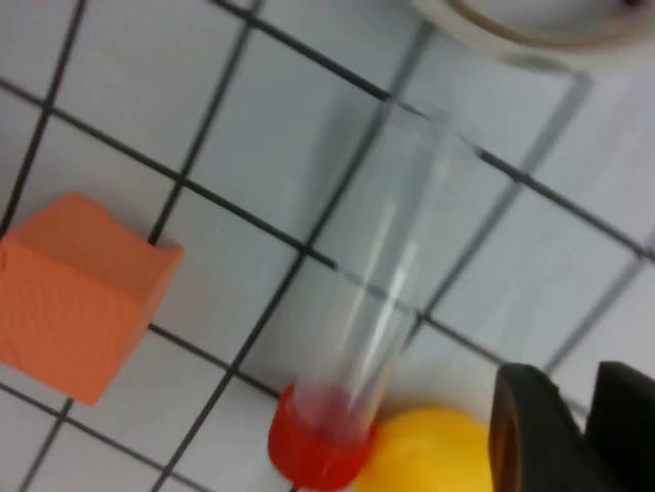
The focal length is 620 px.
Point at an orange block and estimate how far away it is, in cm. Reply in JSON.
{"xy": [83, 282], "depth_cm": 15.5}
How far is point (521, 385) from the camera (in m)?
0.10
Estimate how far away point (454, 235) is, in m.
0.17
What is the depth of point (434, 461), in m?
0.18
